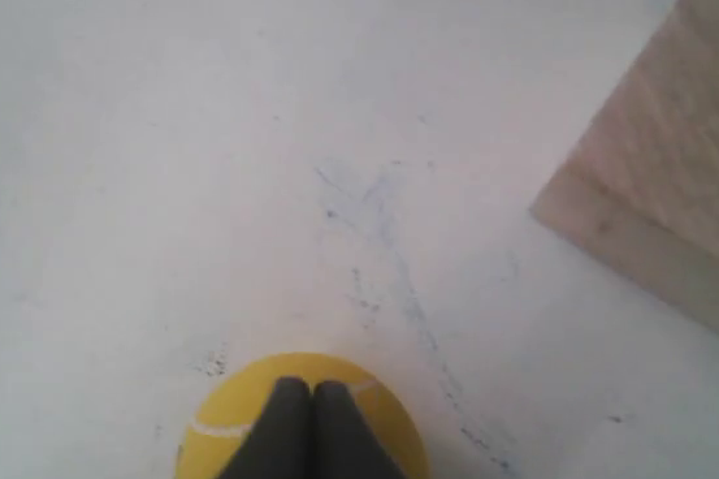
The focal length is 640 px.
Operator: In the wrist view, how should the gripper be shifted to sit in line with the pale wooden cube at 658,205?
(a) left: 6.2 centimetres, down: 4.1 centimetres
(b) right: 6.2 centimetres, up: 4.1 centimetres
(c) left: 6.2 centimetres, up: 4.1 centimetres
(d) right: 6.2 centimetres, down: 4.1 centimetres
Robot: (b)
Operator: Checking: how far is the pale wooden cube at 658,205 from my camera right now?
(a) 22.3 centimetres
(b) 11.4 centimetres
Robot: (b)
